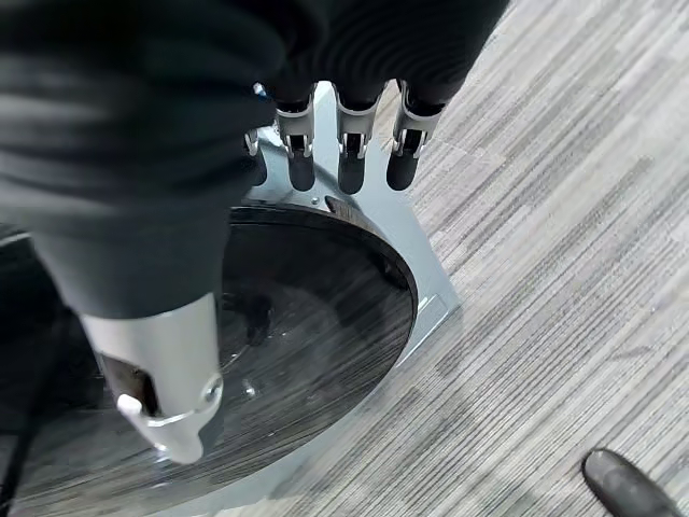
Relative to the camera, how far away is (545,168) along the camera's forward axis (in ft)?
2.228

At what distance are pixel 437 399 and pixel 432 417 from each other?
3.3 centimetres

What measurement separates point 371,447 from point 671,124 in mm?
793

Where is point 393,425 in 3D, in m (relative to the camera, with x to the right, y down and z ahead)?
(0.121, 0.282, 0.637)

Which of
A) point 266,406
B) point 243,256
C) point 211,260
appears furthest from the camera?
point 266,406

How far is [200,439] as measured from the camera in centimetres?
9.1

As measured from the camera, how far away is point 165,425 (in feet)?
0.261

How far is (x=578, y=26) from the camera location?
78.5 cm

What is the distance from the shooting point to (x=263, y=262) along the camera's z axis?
198 millimetres

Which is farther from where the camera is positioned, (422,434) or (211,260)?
(422,434)

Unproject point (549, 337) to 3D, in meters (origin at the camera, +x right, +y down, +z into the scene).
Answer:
(0.368, 0.105, 0.571)

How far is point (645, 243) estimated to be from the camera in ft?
1.812

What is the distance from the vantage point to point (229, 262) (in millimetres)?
193

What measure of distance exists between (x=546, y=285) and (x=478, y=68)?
63.5 cm

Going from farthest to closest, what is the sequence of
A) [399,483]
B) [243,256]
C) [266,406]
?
[399,483]
[266,406]
[243,256]

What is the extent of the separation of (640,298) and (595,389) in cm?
15.8

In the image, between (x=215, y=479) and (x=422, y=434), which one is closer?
(x=215, y=479)

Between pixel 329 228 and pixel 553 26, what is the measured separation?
1.013 m

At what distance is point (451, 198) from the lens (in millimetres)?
759

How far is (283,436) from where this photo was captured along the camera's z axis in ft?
1.229

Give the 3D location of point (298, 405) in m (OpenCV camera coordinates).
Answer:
(-0.030, 0.133, 0.348)

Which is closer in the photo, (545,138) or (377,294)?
(377,294)
